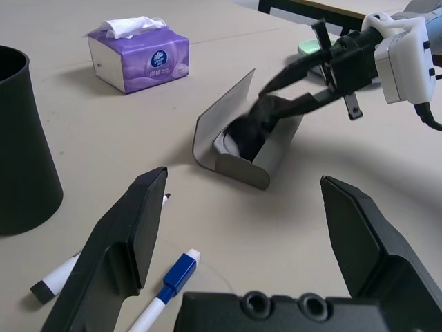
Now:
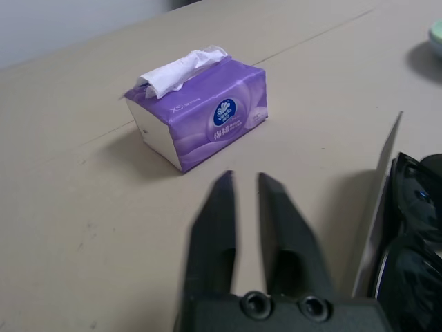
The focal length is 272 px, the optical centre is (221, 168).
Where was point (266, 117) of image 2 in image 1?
[187, 73]
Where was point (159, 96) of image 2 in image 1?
[116, 37]
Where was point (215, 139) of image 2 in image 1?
[150, 76]
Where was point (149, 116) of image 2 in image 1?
[106, 50]
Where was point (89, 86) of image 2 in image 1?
[42, 32]
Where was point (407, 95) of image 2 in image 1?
hidden
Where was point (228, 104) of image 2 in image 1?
[161, 54]
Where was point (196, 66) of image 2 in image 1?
[143, 26]
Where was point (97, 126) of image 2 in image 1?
[54, 60]
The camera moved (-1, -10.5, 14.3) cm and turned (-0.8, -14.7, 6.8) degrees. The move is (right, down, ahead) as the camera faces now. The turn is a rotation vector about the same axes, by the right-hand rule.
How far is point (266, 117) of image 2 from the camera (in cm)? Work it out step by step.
Same point in image 1: (187, 73)
Lens distortion: small
With the camera's turn undone = (187, 73) rotated by (0.8, 14.7, -6.8) degrees = (246, 70)
Parallax in y = 70 - 117 = -47 px
Pixels from centre = 70 - 168 = -98 px
Depth = (focal length · move down - pixels from centre · move ahead) / parallax = (272 · (-10.5) - (-98) · 14.3) / (-47) = (-2856 - (-1401.4)) / (-47) = -1454.6 / (-47) = 30.9 cm
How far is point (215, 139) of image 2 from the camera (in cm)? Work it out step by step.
Same point in image 1: (150, 76)
Lens distortion: small
With the camera's turn undone = (150, 76) rotated by (0.8, 14.7, -6.8) degrees = (211, 80)
Parallax in y = 80 - 139 = -59 px
Pixels from centre = 80 - 168 = -88 px
Depth = (focal length · move down - pixels from centre · move ahead) / parallax = (272 · (-10.5) - (-88) · 14.3) / (-59) = (-2856 - (-1258.4)) / (-59) = -1597.6 / (-59) = 27.1 cm
